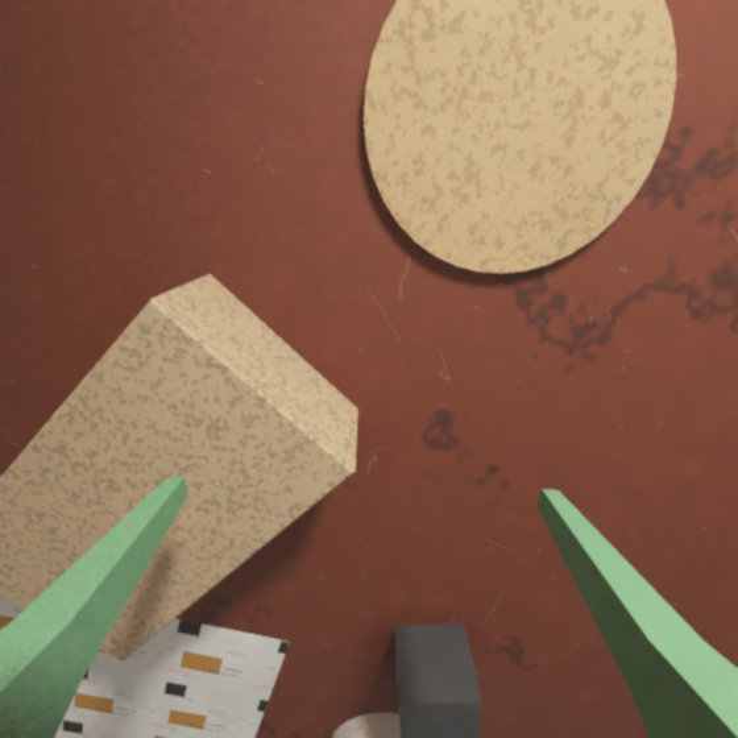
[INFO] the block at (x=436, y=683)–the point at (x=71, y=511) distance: 18 centimetres
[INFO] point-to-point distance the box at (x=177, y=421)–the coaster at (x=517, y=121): 14 centimetres
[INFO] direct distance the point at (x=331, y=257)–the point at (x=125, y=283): 8 centimetres
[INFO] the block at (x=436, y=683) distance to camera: 20 centimetres
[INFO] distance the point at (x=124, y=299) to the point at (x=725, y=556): 30 centimetres
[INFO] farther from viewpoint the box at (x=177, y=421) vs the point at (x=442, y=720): The point at (x=442, y=720)
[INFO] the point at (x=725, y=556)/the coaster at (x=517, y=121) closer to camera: The coaster at (x=517, y=121)
